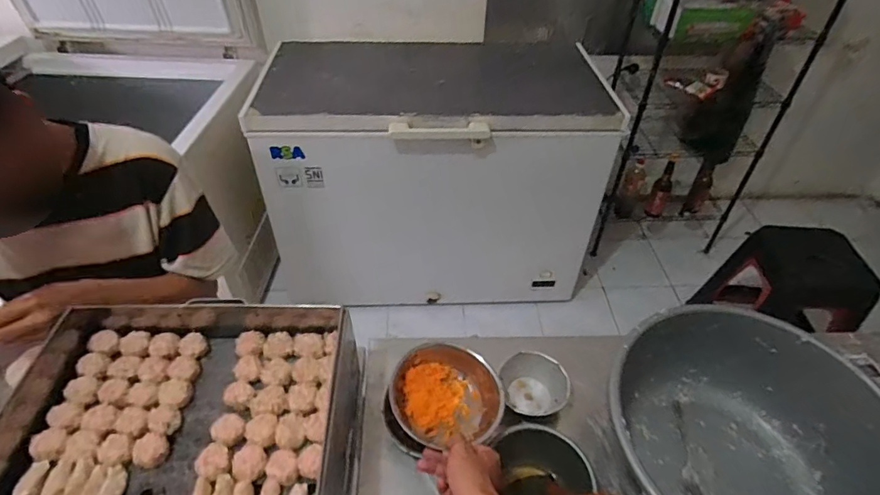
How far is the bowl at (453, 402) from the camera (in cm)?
69.4
